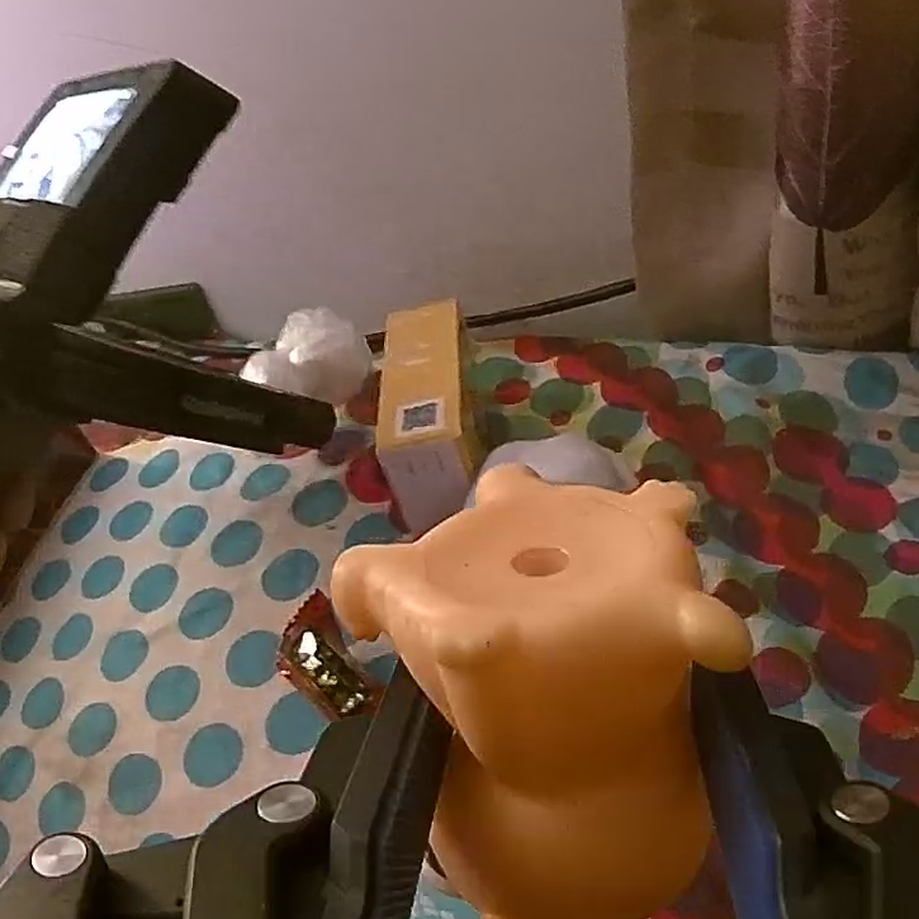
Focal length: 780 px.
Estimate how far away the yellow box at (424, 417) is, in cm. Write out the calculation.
Physical span ≈ 3.3 cm
Opposite edges: (378, 424), (470, 412)
Span in the image = sqrt((470 - 378)^2 + (424 - 412)^2) = 93 px
Distance from the camera = focal length * physical span / span in the image = 780 * 3.3 / 93 = 27.7 cm
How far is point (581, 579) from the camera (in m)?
0.099
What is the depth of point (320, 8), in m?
0.284
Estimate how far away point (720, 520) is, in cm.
26.9
